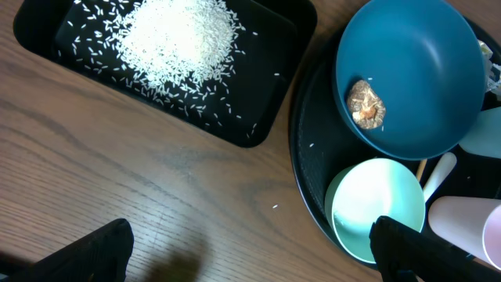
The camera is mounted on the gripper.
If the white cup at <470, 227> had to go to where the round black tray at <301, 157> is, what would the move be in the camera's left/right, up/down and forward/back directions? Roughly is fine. 184 mm to the left, then 78 mm up, then 38 mm forward
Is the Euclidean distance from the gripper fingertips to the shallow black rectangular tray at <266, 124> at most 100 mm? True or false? False
